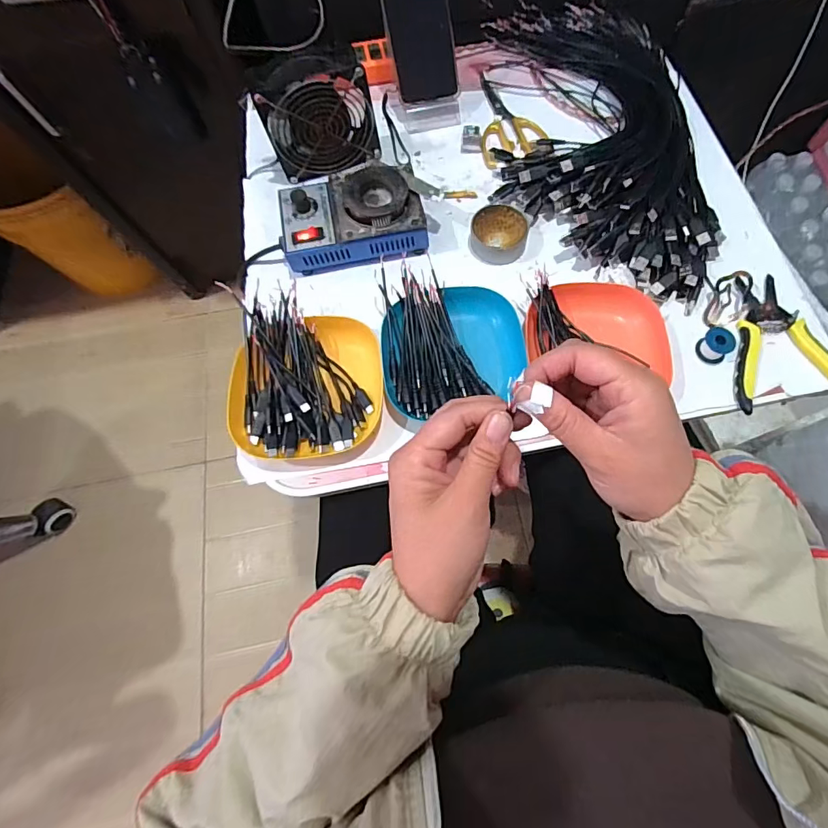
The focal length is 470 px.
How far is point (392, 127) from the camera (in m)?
0.611
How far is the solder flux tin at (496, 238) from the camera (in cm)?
54.0
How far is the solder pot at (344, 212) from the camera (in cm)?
51.9
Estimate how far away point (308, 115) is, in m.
0.514
